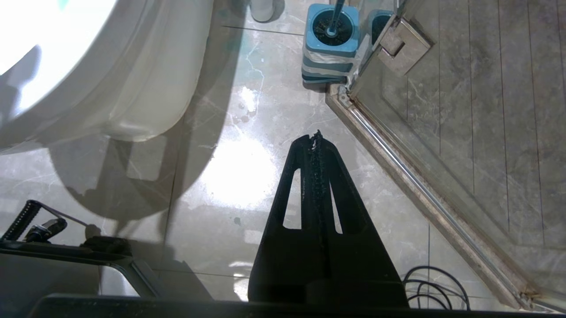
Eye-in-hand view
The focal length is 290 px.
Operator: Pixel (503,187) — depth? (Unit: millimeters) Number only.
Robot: 477
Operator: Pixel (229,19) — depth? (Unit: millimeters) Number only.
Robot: 728
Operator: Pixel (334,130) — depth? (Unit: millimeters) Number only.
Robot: 675
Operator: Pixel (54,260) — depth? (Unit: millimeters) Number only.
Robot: 380
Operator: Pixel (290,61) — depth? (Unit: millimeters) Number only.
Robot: 710
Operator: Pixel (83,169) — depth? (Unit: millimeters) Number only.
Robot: 636
